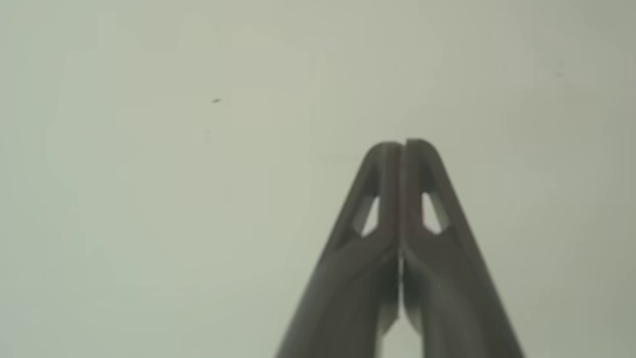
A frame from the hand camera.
> is the camera less than 1500mm away from point column 328, row 70
1: Yes
2: No
1: Yes
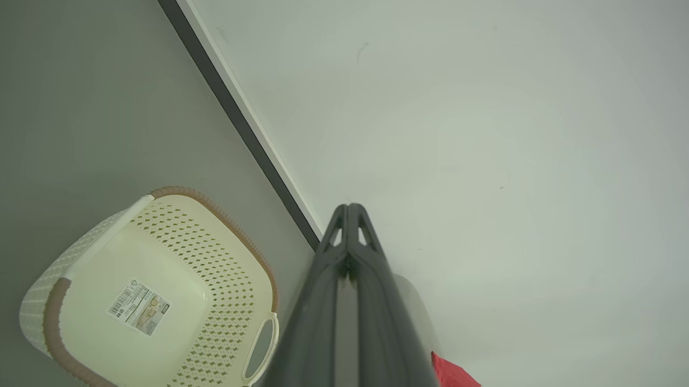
> is the camera less than 700mm away from point column 450, row 64
1: Yes
2: No
1: Yes
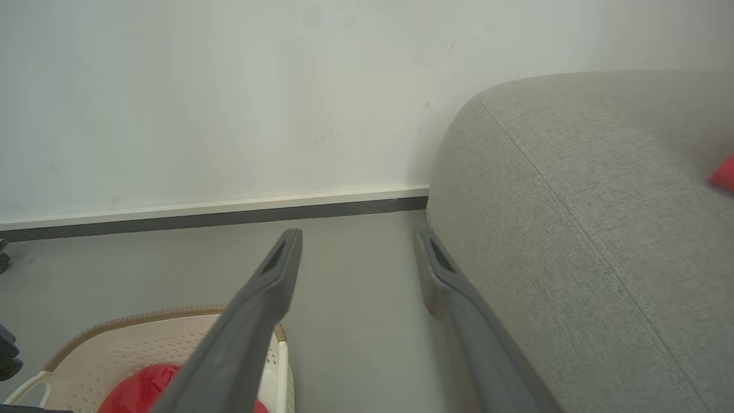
> is the camera less than 1100mm away from point column 379, row 96
1: No
2: Yes
2: Yes
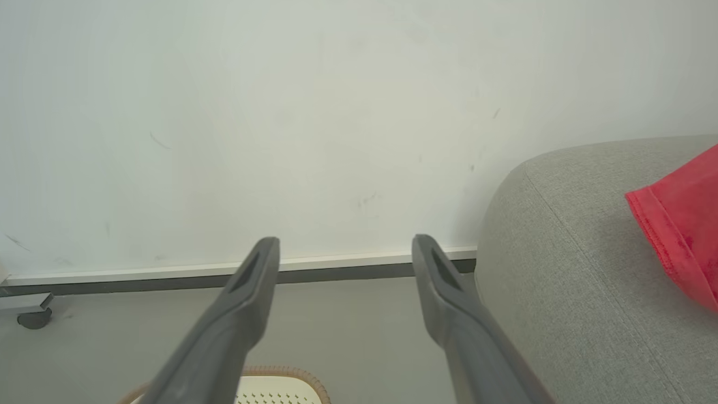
> is the camera less than 800mm away from point column 438, row 166
1: Yes
2: No
1: Yes
